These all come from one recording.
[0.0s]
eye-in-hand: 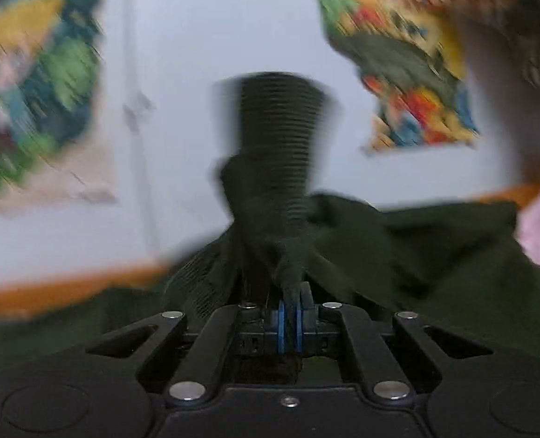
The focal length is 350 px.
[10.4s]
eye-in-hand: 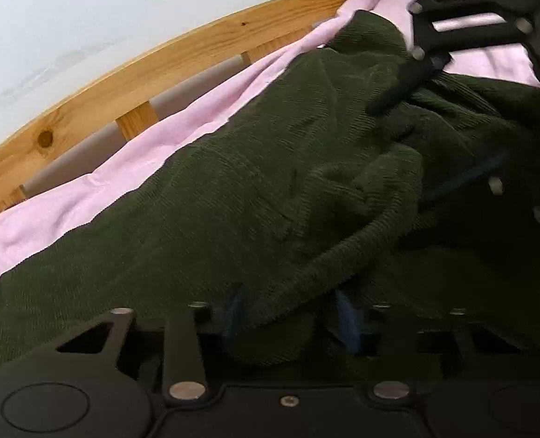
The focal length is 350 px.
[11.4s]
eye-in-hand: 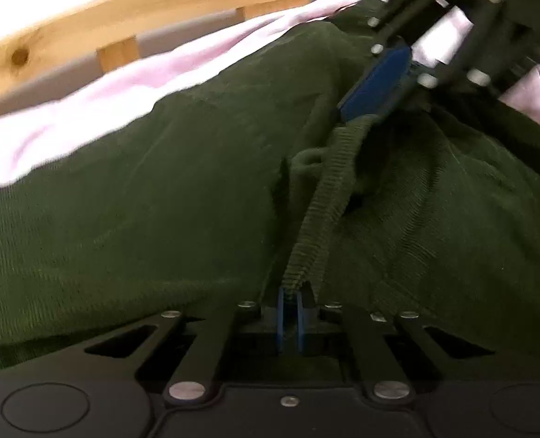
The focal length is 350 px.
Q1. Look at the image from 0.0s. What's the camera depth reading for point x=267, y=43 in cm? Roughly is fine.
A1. I'd say 45 centimeters.

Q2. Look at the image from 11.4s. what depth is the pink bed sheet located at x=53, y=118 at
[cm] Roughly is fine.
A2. The camera is 29 centimeters from the pink bed sheet located at x=53, y=118.

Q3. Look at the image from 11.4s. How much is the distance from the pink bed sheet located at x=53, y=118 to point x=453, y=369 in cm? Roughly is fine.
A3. Straight line: 37 centimeters.

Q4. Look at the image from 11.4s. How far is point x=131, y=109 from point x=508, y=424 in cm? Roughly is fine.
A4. Looks like 36 centimeters.

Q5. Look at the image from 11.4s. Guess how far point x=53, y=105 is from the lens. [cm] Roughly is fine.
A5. Its depth is about 31 centimeters.

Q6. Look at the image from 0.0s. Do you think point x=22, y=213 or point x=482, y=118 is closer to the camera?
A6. Point x=22, y=213, I think.

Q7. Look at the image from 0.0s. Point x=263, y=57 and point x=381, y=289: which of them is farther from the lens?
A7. I think point x=263, y=57.

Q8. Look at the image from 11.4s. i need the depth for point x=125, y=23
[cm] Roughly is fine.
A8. The depth is 32 centimeters.

